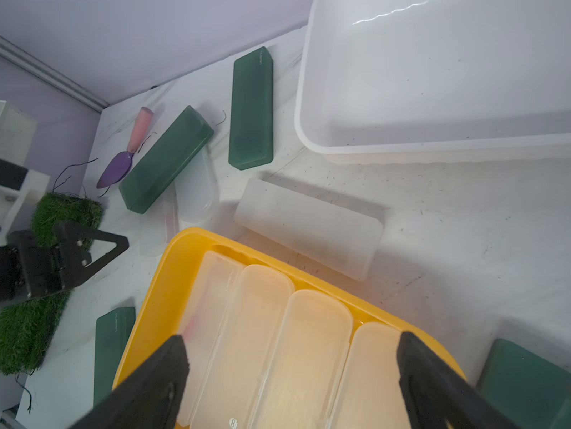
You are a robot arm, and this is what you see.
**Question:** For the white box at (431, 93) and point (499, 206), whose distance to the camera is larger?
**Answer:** The white box at (431, 93)

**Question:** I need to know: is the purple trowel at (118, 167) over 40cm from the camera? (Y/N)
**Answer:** Y

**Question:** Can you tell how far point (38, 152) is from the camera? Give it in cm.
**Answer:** 59.1cm

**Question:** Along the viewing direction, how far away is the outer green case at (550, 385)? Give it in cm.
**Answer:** 18.1cm

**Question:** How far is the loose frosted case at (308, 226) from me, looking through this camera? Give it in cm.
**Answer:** 29.5cm

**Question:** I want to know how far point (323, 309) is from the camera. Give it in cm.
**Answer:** 26.2cm

